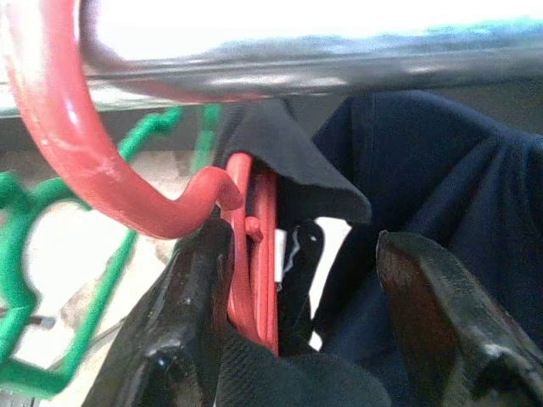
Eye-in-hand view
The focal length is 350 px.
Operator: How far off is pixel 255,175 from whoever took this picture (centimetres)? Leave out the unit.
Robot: 13.7
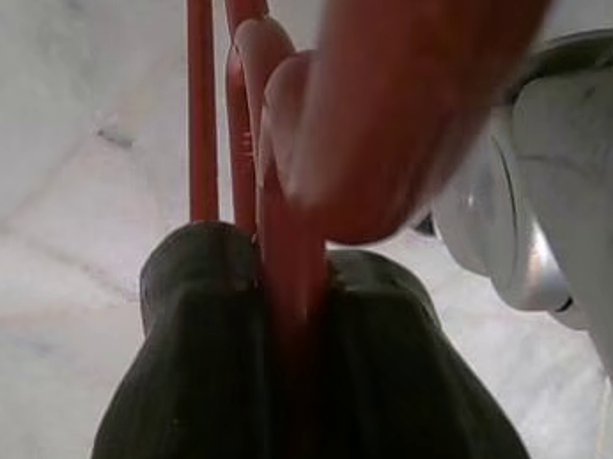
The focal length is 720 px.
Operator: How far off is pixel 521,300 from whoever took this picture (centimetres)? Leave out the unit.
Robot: 32.9
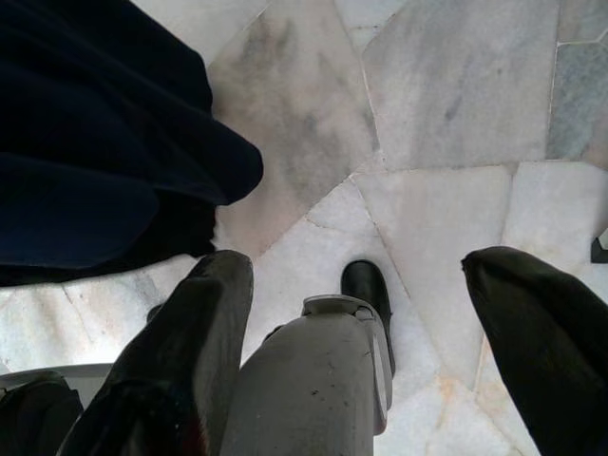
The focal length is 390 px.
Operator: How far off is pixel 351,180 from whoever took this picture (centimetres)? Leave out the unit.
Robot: 61.4
